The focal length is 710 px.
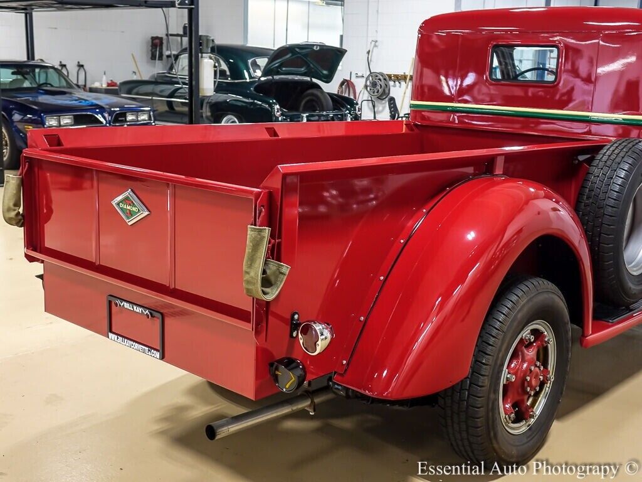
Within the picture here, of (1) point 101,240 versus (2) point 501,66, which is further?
(2) point 501,66

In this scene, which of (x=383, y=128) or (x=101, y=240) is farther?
(x=383, y=128)

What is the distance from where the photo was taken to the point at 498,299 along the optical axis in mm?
2564

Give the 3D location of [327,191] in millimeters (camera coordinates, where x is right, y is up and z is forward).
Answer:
(20, 148, 2113)

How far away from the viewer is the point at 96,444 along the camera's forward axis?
2.88 metres

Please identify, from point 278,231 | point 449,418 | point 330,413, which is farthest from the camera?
point 330,413

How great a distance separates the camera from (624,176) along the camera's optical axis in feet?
9.61

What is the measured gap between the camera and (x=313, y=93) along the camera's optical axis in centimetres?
1158

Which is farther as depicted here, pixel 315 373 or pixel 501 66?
pixel 501 66

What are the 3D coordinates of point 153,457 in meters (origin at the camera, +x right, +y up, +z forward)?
(-0.66, -0.85, 2.79)

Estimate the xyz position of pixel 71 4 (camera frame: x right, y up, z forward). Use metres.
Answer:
(-2.57, 2.43, 7.30)

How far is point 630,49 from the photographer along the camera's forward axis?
11.5 feet

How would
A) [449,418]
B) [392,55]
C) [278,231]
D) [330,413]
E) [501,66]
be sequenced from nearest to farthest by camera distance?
1. [278,231]
2. [449,418]
3. [330,413]
4. [501,66]
5. [392,55]

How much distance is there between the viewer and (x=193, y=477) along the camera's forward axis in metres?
2.65

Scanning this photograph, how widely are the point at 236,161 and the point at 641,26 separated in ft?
6.81

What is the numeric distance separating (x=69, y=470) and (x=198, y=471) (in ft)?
1.58

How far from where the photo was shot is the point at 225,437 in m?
2.97

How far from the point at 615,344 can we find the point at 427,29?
7.17ft

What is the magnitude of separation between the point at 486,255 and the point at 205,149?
1497 millimetres

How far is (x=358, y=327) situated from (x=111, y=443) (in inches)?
49.9

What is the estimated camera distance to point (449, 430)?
100 inches

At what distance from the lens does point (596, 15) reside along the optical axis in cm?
361

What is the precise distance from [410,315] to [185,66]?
10414 millimetres
